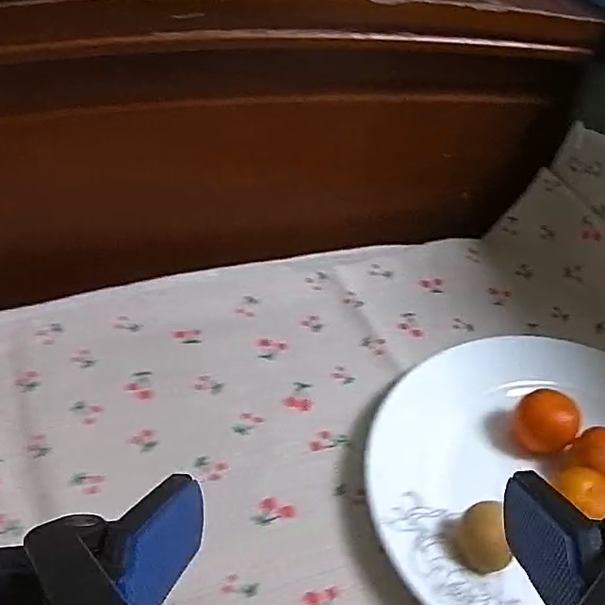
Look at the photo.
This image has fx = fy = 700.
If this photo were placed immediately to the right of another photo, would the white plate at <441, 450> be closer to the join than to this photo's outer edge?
no

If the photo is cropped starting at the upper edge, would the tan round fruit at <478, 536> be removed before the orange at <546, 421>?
no

